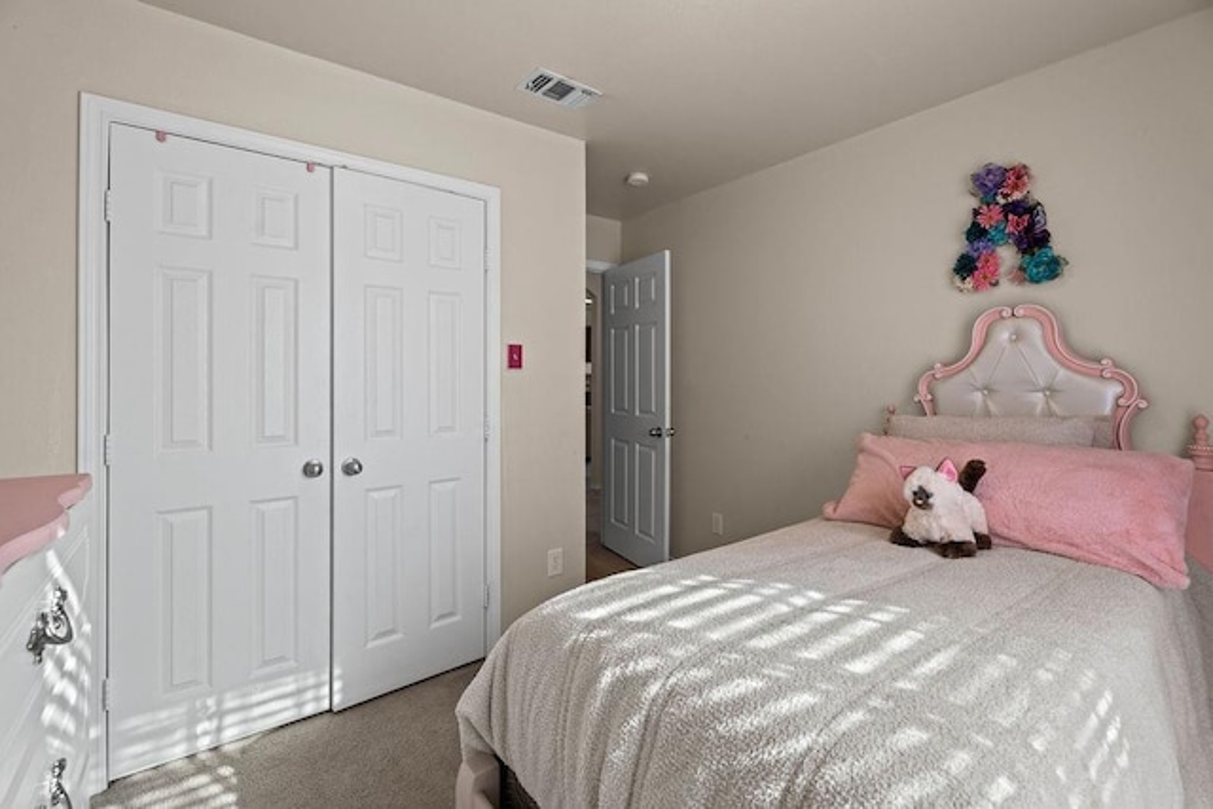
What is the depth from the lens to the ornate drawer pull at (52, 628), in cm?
87.3
